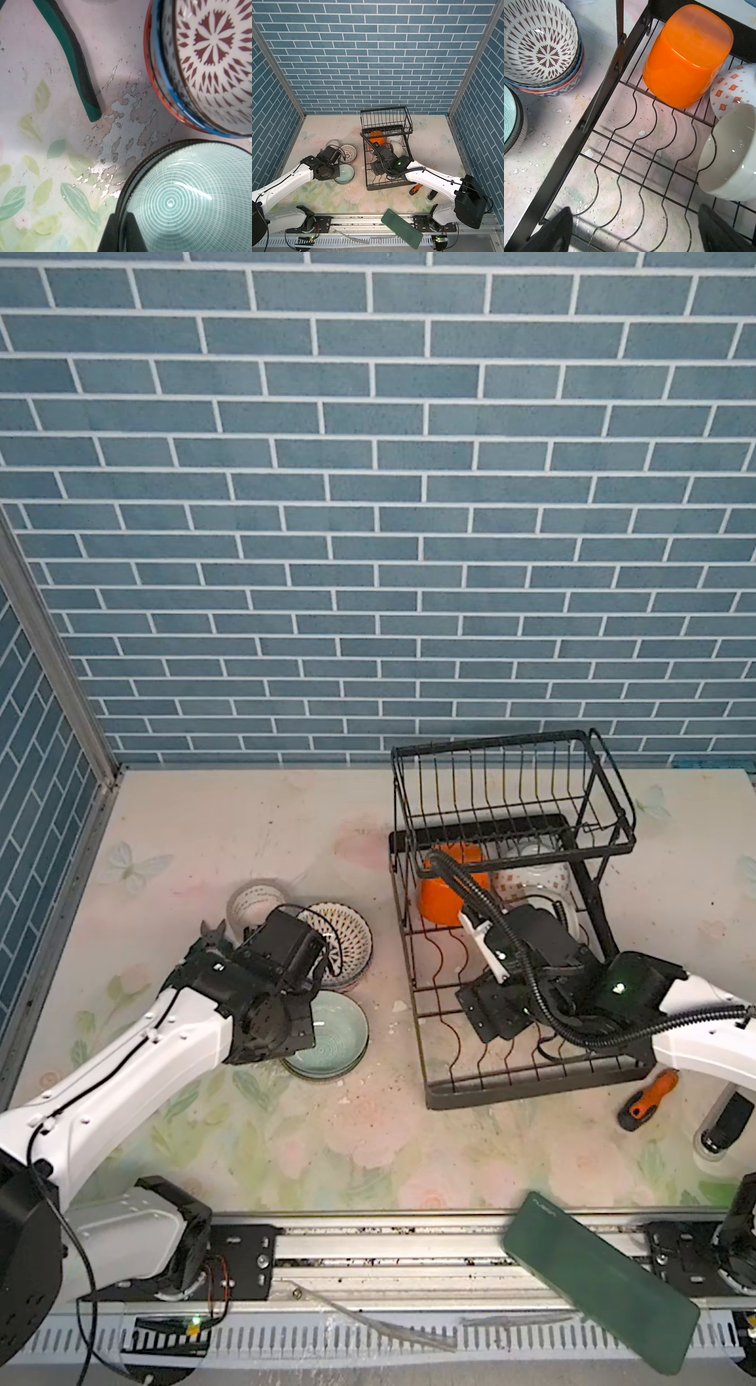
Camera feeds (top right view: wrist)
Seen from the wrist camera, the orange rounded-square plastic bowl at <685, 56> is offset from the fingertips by 64 millimetres to the right.
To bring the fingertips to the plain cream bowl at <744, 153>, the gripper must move 109 millimetres to the right, 9 millimetres up and 51 millimetres forward.
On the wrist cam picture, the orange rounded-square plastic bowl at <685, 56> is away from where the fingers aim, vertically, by 86 millimetres up.
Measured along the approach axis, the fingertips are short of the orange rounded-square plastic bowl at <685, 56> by 124 millimetres.
